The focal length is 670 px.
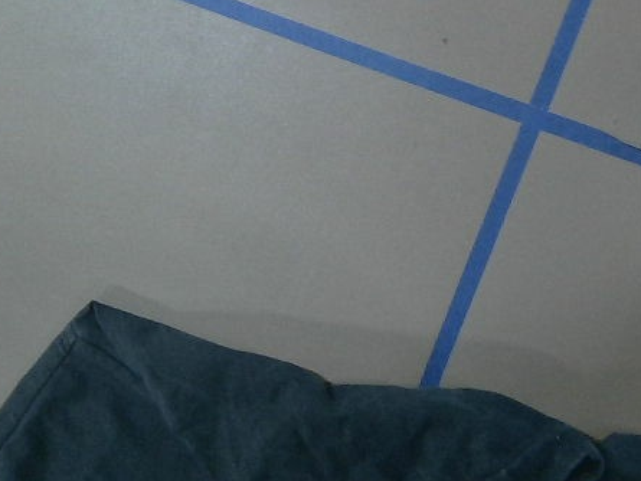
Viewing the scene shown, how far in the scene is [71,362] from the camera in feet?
1.261

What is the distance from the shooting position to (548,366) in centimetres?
33.7

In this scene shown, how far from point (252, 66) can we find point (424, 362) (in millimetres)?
185

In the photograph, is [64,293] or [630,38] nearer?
[630,38]

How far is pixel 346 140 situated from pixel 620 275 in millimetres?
158

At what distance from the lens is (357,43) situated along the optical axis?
1.177 feet

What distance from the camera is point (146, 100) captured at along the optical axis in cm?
38.3

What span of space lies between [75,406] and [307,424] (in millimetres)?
143

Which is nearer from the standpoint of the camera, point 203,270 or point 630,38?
point 630,38

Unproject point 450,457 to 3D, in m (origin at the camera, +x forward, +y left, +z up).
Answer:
(0.333, -0.066, -0.111)

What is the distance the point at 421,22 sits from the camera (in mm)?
352

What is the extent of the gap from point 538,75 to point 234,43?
6.42 inches

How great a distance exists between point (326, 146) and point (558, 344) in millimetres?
161

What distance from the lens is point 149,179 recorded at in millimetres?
382

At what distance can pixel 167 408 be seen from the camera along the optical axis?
1.195 feet

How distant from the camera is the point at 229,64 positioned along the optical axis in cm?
37.3

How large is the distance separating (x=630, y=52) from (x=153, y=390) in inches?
12.01

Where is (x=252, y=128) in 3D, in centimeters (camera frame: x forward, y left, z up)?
(37.1, 3.7, 6.1)

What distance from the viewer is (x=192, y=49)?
1.240 feet

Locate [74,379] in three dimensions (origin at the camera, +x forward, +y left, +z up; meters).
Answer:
(0.385, 0.141, -0.080)

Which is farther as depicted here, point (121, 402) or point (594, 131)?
point (121, 402)
